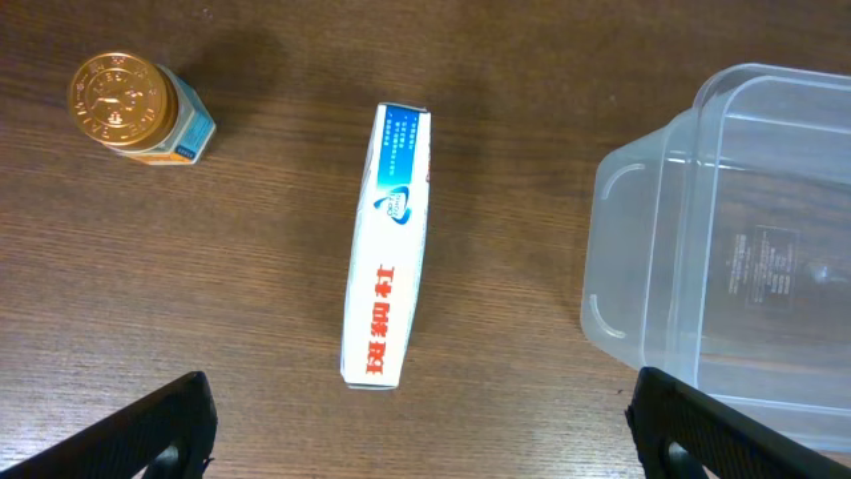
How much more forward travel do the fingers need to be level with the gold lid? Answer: Around 10.9 cm
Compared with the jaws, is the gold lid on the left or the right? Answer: Left
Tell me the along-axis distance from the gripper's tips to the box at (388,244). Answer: Around 9.6 cm
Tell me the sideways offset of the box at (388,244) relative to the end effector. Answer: Left: 1.6 cm
